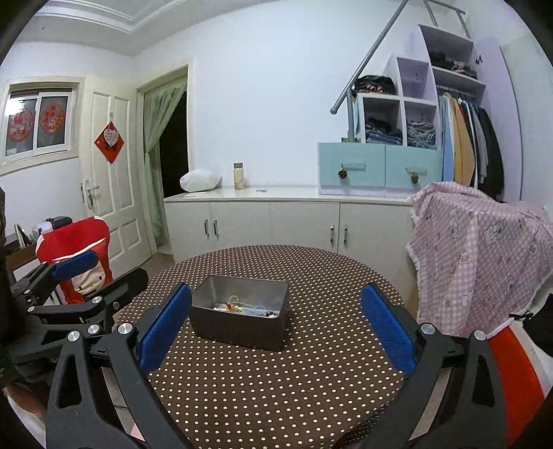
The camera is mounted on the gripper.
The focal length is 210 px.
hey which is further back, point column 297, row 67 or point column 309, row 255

point column 297, row 67

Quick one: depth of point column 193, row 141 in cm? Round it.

168 cm

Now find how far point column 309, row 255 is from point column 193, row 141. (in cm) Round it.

159 cm

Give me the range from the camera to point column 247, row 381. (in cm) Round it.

22 cm

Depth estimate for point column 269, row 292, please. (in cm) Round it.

34 cm

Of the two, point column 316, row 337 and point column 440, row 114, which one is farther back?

point column 440, row 114

